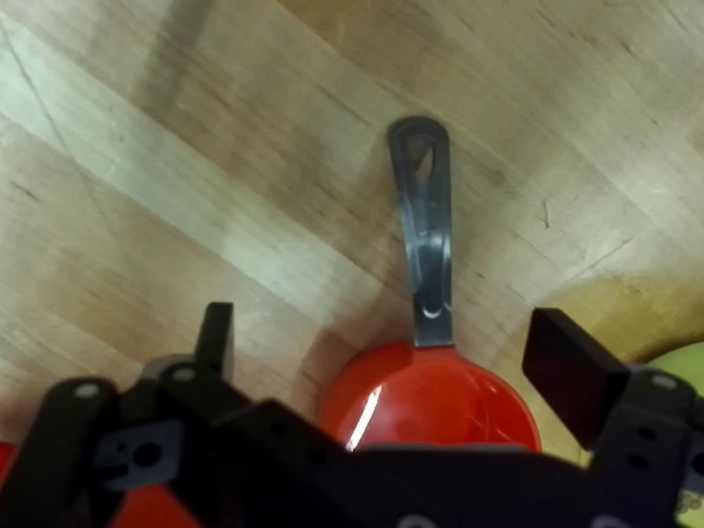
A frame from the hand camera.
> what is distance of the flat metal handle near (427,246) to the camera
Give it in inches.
Approximately 7 in.
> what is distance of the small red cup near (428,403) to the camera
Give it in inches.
Approximately 8 in.
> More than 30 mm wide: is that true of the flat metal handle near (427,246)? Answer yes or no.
No.
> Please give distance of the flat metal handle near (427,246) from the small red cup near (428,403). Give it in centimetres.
Approximately 7 cm.
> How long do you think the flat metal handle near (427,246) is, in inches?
Approximately 3 in.
